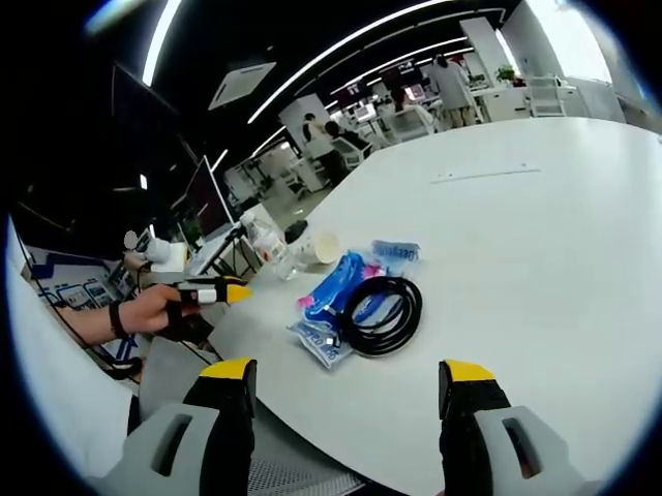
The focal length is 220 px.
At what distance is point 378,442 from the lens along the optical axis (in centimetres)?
15.4

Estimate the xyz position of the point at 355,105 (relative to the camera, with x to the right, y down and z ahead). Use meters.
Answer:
(0.224, -2.622, 3.071)

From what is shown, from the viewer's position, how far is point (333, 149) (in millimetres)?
2948

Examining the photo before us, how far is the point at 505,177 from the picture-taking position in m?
0.354

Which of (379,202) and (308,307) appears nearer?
(308,307)

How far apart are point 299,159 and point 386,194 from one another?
3.935m

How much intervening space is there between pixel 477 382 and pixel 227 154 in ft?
17.674

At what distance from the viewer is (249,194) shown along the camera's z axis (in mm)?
4472

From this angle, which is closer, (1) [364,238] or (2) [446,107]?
(1) [364,238]

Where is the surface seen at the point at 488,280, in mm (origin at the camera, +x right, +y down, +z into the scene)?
(182, 27, 228)

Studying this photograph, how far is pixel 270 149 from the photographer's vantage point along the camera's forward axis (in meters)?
4.287

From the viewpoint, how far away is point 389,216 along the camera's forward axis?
477 millimetres

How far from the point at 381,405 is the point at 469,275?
0.630 feet

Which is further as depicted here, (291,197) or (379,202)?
(291,197)

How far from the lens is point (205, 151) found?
3.630 m

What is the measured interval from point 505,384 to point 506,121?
1.038 m

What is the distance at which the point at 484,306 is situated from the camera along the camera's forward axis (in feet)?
0.680
